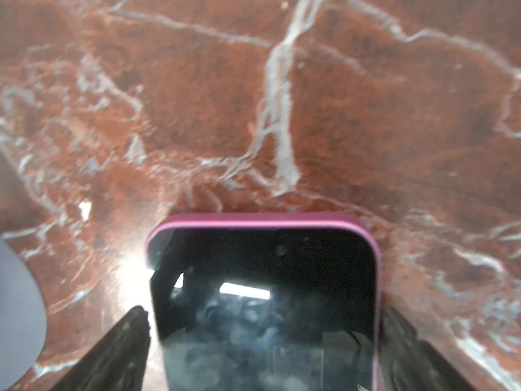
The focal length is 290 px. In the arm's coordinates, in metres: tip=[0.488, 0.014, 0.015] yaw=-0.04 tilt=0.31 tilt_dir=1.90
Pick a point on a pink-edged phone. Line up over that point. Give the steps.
Pink-edged phone: pixel (264, 285)
Where the gripper would land: (261, 319)
Error right in the picture ≈ 0.001 m
Error up in the picture ≈ 0.014 m
Picture right, in the arm's axes = (cos(yaw), sin(yaw)) = (cos(-0.04), sin(-0.04)) = (0.999, -0.040)
Picture up, in the arm's axes = (-sin(yaw), cos(yaw)) = (0.040, 0.999)
Move = error right × picture right + error up × picture up = 0.001 × (0.999, -0.040) + 0.014 × (0.040, 0.999) = (0.002, 0.014) m
Target = tip + move = (0.488, 0.014) + (0.002, 0.014) = (0.490, 0.028) m
Distance to move = √(0.002² + 0.014²) = 0.014 m
Lined up before moving (within 0.02 m)? 0.014 < 0.02, so yes
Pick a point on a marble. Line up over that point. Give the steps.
Marble: pixel (409, 64)
Where the gripper would land: (261, 319)
Error right in the picture ≈ 0.040 m
Error up in the picture ≈ 0.076 m
Picture right, in the arm's axes = (cos(yaw), sin(yaw)) = (cos(-0.04), sin(-0.04)) = (0.999, -0.040)
Picture up, in the arm's axes = (-sin(yaw), cos(yaw)) = (0.040, 0.999)
Move = error right × picture right + error up × picture up = 0.040 × (0.999, -0.040) + 0.076 × (0.040, 0.999) = (0.043, 0.074) m
Target = tip + move = (0.488, 0.014) + (0.043, 0.074) = (0.531, 0.088) m
Distance to move = √(0.043² + 0.074²) = 0.086 m
Lined up before moving (within 0.02 m)? 0.086 ≥ 0.02, so no
